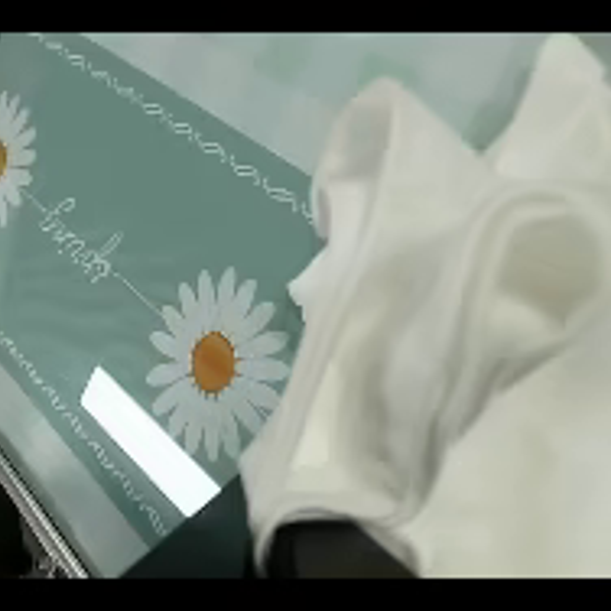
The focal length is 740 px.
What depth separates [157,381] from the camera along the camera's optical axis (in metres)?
0.51

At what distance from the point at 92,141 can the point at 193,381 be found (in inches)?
8.62

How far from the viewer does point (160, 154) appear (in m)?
0.53

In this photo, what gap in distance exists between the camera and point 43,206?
0.61 meters

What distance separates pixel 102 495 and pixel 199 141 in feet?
0.86

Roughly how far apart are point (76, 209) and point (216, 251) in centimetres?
15.9

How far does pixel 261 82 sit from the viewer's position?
19.16 inches

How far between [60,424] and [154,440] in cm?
10.7

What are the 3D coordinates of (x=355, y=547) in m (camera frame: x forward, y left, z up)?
(0.143, -0.010, -0.047)

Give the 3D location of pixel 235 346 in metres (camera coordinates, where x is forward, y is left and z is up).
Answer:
(0.473, 0.045, -0.026)

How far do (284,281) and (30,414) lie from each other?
0.893ft

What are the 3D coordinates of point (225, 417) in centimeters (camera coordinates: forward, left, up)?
(47.1, 5.1, -7.2)

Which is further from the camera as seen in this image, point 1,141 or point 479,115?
point 1,141

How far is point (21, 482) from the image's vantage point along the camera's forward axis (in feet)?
1.93

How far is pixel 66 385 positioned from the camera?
22.36 inches

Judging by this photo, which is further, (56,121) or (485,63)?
(56,121)

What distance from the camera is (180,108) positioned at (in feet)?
1.73

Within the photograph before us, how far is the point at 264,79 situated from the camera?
48.6 cm

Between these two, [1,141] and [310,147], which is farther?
[1,141]

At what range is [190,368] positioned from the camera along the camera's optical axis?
0.49 metres

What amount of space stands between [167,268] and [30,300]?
16.1 cm
